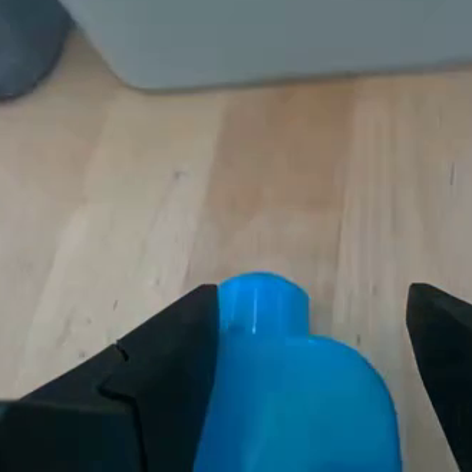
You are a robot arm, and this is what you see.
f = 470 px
left/right + up/down from the gripper's centerline to the block seen at (291, 378)
[mm] Roughly is fine. Digits only. Count right and down as positive. [-5, 11]
